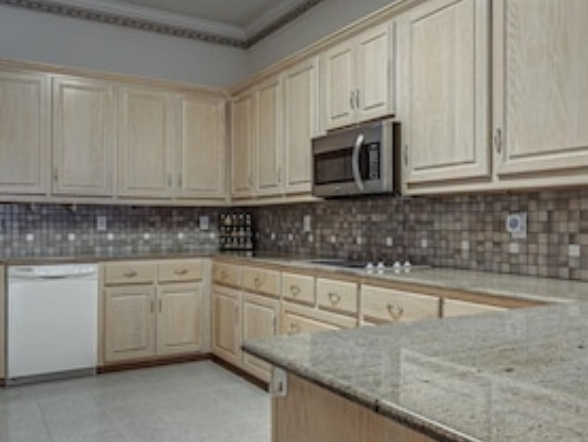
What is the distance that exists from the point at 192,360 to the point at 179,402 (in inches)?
40.7

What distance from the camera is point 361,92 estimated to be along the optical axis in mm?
3430

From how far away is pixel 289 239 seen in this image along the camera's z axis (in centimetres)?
475

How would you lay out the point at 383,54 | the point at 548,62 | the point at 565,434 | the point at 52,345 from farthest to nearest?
the point at 52,345 → the point at 383,54 → the point at 548,62 → the point at 565,434

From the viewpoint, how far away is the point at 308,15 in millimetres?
4598

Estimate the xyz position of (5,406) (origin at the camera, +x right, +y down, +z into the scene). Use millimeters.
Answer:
(-1713, 1110, 3371)

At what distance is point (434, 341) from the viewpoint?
1.06 metres

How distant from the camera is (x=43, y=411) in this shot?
3291mm

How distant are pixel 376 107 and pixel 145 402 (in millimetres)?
2222

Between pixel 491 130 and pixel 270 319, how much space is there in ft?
6.13

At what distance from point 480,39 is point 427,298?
119 centimetres

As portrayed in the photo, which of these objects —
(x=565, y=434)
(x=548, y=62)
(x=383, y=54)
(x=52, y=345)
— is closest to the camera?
(x=565, y=434)

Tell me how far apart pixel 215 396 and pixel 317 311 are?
0.92m

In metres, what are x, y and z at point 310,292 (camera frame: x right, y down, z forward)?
(0.10, 0.42, 3.35)

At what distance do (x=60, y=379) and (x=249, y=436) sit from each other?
175 cm

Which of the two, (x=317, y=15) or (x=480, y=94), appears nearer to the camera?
(x=480, y=94)

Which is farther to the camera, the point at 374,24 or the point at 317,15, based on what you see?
the point at 317,15

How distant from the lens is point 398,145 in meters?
3.15

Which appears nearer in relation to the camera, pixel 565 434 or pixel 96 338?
pixel 565 434

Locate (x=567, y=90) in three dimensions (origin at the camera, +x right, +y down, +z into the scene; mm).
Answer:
(1055, -495, 2267)

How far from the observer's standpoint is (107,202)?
4.49m

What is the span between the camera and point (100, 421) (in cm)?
311

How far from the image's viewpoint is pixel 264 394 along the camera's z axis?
368 cm
